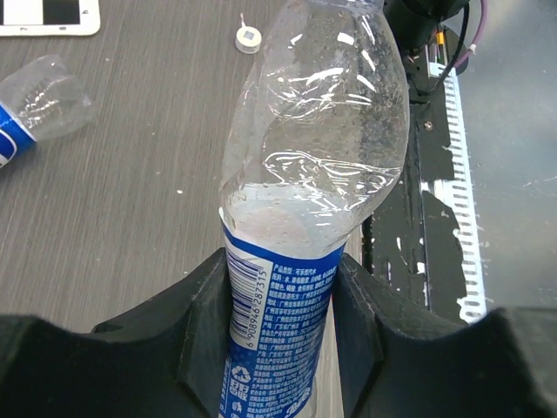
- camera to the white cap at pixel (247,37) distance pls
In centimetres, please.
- 44.3 cm
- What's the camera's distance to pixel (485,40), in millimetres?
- 525 mm
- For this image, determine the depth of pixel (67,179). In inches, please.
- 14.2 in
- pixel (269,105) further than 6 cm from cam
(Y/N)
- Y
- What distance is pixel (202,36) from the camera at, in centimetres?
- 44.4 cm
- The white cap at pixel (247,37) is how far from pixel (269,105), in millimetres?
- 388 mm
